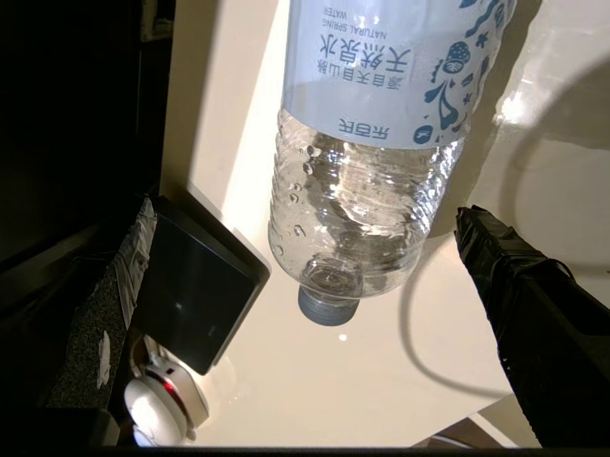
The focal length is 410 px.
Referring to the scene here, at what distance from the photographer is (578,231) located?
0.182 m

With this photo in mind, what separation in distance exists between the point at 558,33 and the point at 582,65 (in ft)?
0.048

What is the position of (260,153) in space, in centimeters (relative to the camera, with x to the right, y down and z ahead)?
(-2.7, -4.3, 24.0)

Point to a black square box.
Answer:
[197,292]

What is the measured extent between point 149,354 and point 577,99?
0.483m

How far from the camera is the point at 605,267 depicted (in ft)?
0.601

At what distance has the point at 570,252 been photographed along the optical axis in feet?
0.616

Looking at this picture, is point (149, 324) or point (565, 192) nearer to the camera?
point (565, 192)

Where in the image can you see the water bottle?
(362,159)

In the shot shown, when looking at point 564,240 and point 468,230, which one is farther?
point 564,240

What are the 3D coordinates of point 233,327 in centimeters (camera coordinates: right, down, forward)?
(-5.8, 8.0, 32.8)

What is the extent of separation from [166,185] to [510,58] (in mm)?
233

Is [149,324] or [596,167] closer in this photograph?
[596,167]

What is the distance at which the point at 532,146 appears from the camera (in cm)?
17.7

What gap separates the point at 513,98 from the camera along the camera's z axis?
0.172 meters

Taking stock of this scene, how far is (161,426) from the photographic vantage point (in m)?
0.460

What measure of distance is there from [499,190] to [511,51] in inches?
2.30

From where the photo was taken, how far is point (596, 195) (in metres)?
0.173

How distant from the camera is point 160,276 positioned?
12.49 inches
